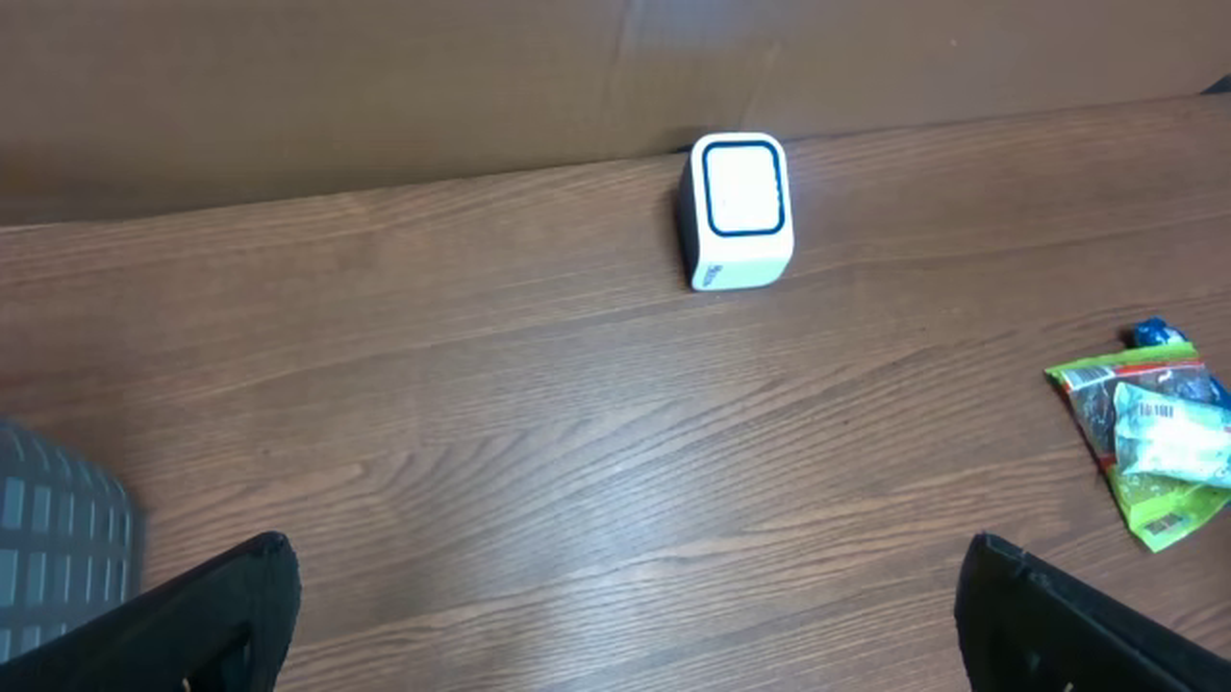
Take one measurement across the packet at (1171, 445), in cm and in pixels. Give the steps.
Physical size ≈ 7.1 cm
Edge pixels: (1167, 475), (1178, 399)
Apparent size = √((1178 - 1167)² + (475 - 399)²) = 77 px
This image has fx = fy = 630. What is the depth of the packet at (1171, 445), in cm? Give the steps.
Depth = focal length × physical size / apparent size = 630 × 7.1 / 77 = 58.1 cm
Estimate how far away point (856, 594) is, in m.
0.522
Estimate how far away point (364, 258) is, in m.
0.561
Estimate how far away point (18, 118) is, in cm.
44.7
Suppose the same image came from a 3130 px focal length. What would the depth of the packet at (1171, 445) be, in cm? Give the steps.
Depth = focal length × physical size / apparent size = 3130 × 7.1 / 77 = 288.6 cm
